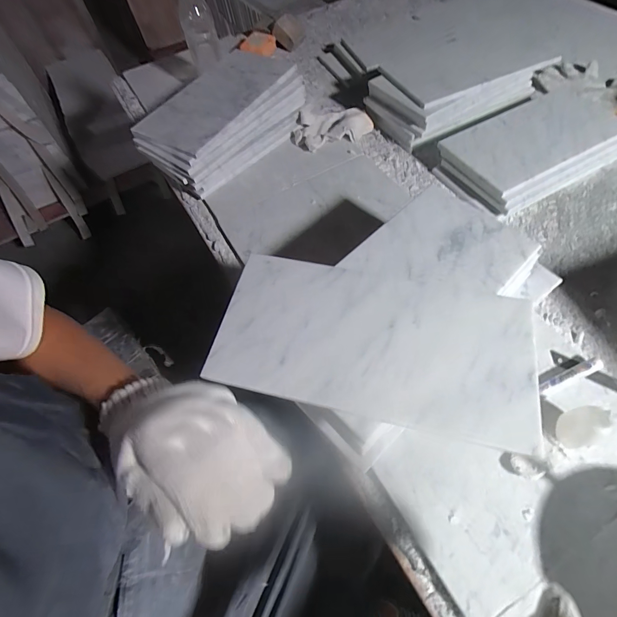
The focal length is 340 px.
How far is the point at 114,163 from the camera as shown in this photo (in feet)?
5.239

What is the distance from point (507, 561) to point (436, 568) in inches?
2.76

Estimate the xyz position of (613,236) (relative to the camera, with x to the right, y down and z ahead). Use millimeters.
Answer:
(484, -114, 546)

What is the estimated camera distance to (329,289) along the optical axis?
373 mm

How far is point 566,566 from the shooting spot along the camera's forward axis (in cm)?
33.5

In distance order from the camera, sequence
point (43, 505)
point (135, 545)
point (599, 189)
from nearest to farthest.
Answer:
point (43, 505) → point (135, 545) → point (599, 189)

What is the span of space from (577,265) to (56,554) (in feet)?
2.213

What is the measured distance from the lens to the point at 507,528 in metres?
0.353

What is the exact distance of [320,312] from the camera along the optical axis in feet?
1.181

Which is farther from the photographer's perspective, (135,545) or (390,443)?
(390,443)

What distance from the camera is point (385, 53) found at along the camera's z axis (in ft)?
3.337

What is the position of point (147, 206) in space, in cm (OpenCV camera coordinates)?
(-78.3, -49.2, 167.2)

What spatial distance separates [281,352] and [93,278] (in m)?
1.797

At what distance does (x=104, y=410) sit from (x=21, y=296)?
5.55 inches

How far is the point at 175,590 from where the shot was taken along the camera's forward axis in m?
0.318

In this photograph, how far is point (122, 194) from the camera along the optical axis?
165.8 centimetres

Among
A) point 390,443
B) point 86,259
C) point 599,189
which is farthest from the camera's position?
point 86,259

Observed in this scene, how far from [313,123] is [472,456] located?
0.646m

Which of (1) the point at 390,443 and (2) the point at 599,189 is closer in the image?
(1) the point at 390,443

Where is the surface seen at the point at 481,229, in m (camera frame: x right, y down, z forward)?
(0.207, -0.095, 0.412)

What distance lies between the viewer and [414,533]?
1.184 ft

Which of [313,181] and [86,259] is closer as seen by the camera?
[313,181]

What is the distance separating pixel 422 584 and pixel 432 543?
4.0cm
